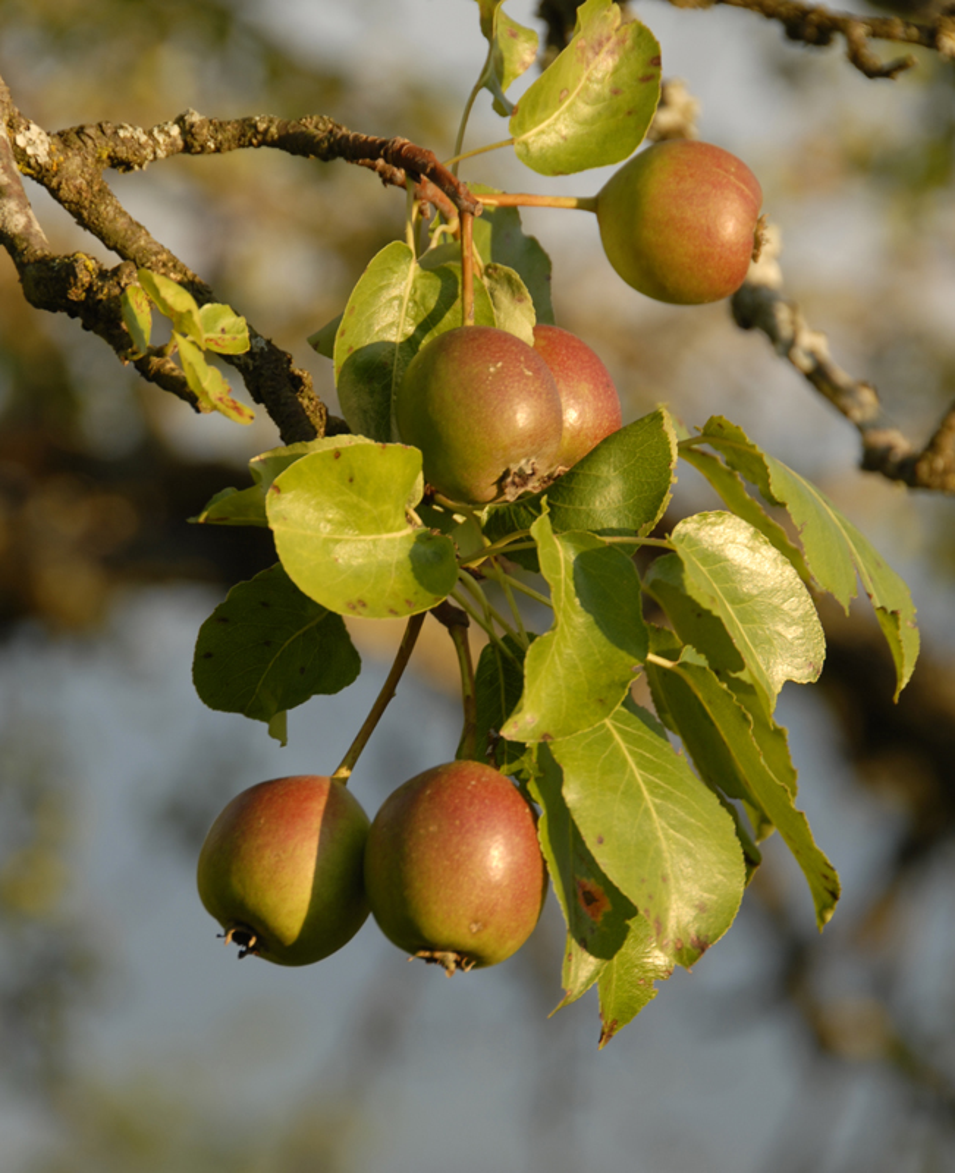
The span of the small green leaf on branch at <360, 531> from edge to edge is 36 mm.
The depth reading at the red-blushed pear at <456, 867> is 374 mm.
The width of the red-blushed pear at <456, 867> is 39 mm.
